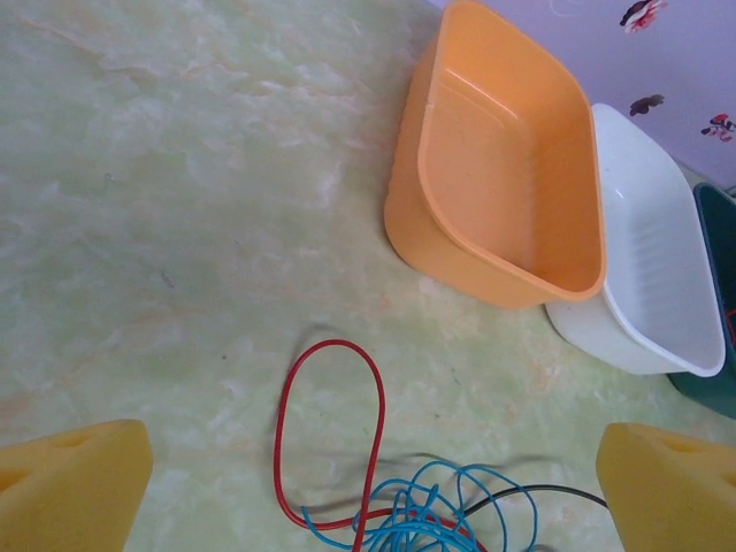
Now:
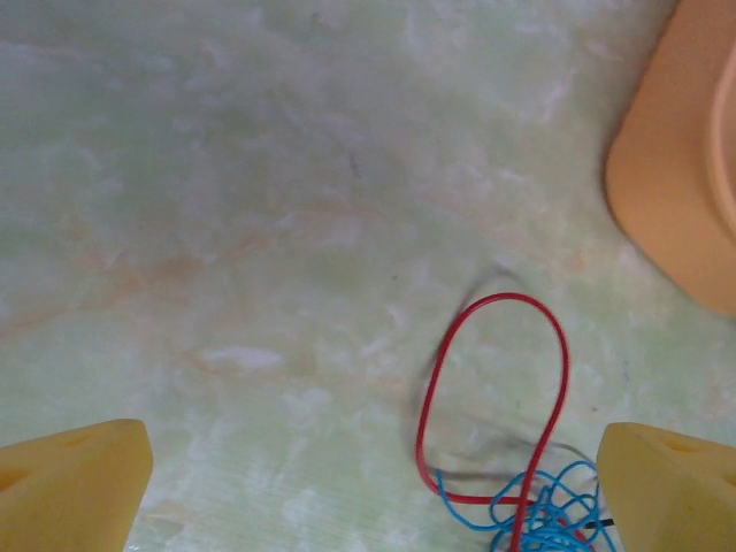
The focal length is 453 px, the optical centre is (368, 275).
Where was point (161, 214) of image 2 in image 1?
out of view
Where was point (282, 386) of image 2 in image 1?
hidden
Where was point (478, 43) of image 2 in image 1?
[253, 162]
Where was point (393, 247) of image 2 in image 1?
[217, 333]
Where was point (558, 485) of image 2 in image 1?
[414, 487]
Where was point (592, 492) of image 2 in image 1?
[454, 487]
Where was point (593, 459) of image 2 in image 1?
[450, 458]
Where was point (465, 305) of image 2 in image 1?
[293, 362]
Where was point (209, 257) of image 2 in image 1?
[46, 385]
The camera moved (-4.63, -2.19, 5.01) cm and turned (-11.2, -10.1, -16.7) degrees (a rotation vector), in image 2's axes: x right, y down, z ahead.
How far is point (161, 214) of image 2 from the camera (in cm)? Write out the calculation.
Same point in image 1: out of view, so can't triangulate
Depth ≈ 15.8 cm
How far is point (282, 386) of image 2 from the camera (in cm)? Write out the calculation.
Same point in image 1: hidden, so can't triangulate
Depth ≈ 17.3 cm
